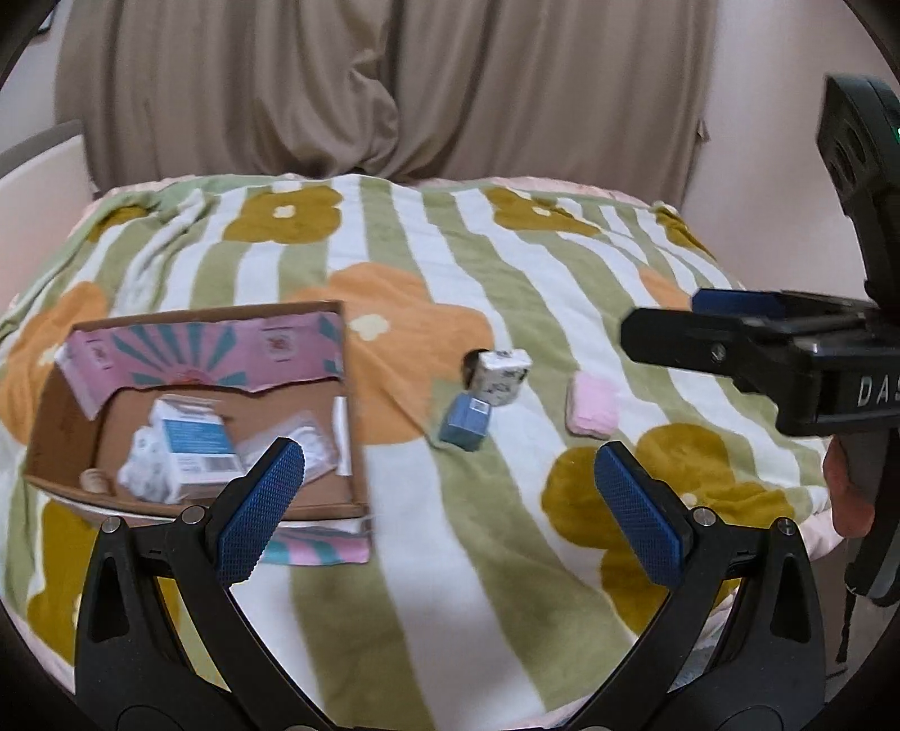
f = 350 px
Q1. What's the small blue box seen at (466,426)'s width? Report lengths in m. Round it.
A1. 0.04 meters.

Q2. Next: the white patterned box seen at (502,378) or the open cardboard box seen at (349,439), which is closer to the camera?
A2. The open cardboard box.

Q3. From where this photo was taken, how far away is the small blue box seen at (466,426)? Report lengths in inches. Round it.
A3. 11 inches.

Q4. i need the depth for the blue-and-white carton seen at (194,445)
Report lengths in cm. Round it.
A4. 21 centimeters.

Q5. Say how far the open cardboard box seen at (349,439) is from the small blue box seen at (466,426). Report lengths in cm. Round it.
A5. 12 centimeters.

